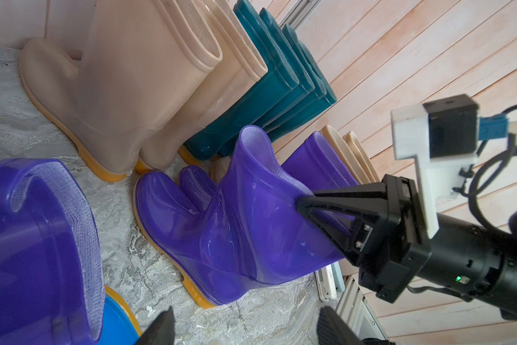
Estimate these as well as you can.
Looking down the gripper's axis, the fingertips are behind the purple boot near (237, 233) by 15.1 centimeters.
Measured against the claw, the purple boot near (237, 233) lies left.
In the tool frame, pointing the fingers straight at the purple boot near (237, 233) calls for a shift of 1.1 centimeters left and 7.6 centimeters down.
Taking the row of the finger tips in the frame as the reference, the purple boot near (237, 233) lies above it.
